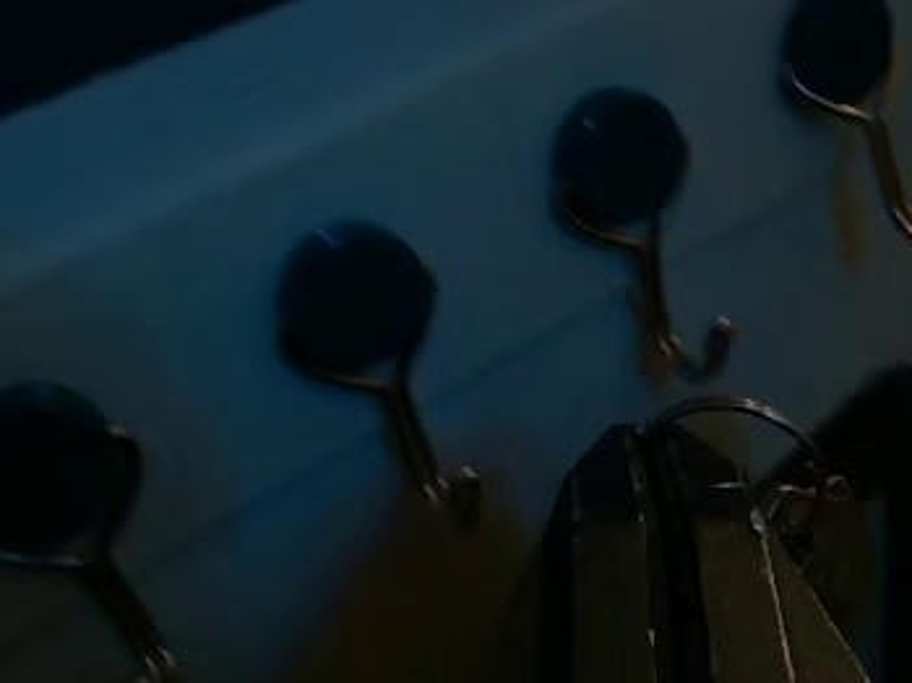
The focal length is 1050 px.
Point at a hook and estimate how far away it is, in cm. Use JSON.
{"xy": [624, 152], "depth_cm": 13.9}
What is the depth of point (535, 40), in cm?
13.1
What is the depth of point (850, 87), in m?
0.159
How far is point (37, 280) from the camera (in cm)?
10.6
